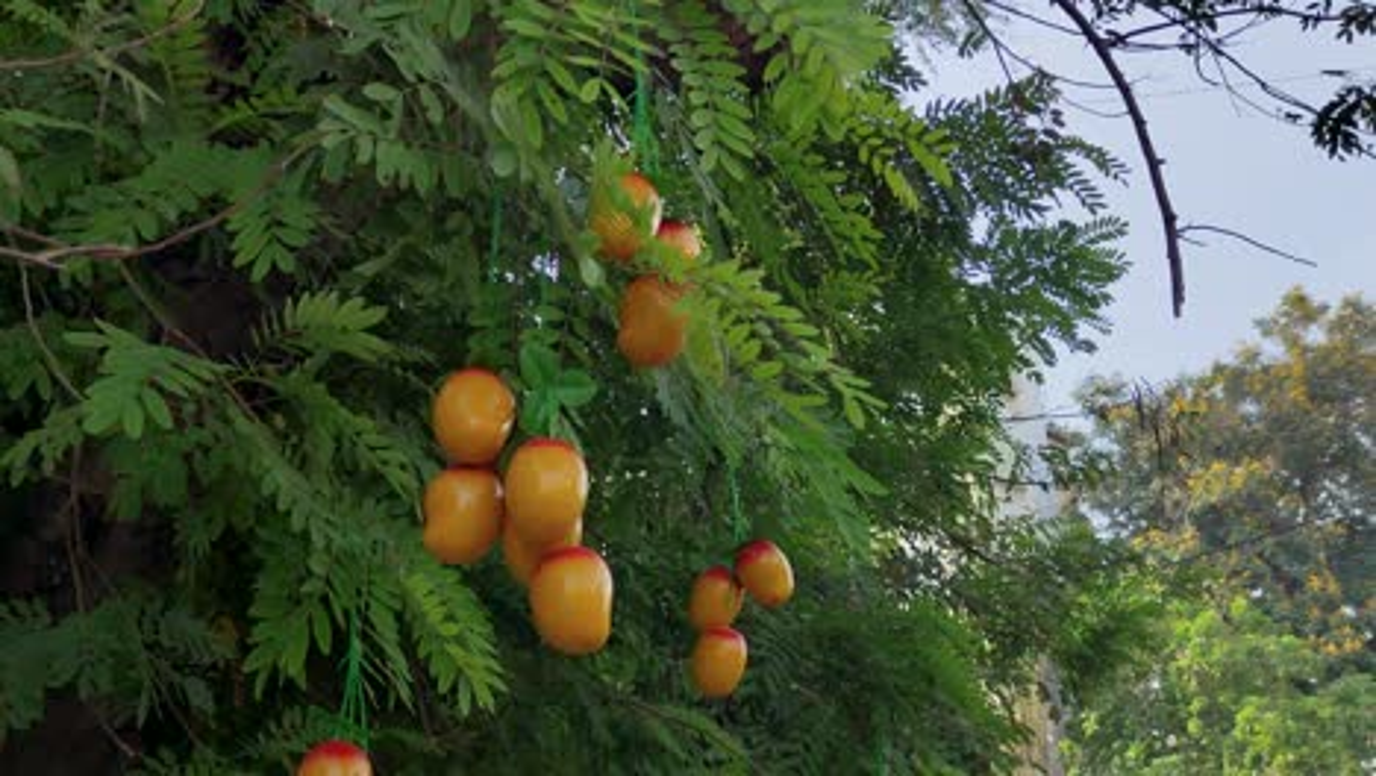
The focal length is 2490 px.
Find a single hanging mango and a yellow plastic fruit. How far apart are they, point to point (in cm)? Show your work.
Single hanging mango: at (571, 601), depth: about 226.4 cm
Yellow plastic fruit: at (545, 489), depth: about 222.3 cm
Gap in the image plane: about 10.5 cm
Depth gap = 226.4 - 222.3 = 4.1 cm
Straight-line distance = sqrt(gap in the image plane^2 + depth gap^2) = sqrt(10.5^2 + 4.1^2) = 11.3 cm
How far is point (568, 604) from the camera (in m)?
2.264
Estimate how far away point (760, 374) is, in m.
2.426
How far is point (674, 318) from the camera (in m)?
2.280
